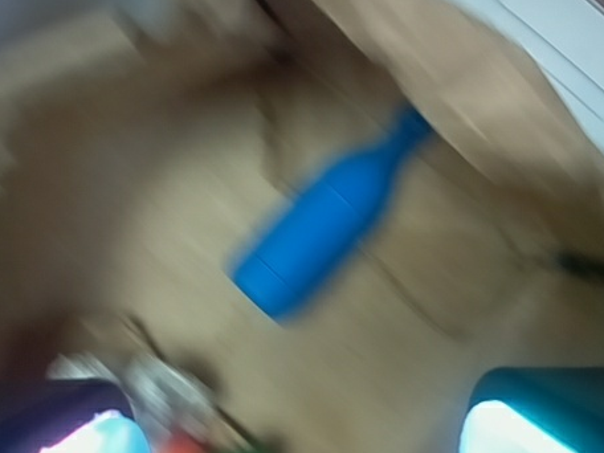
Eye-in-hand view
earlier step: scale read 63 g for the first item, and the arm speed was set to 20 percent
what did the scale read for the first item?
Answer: 63 g
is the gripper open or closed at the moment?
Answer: it's open, with the two fingertips well apart.
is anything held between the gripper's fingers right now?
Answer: no, nothing's in its grip
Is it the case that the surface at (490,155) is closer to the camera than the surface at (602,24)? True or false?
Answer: True
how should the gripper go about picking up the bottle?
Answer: line the fingers up across its wide body and squeeze gently so it doesn't roll or slip.
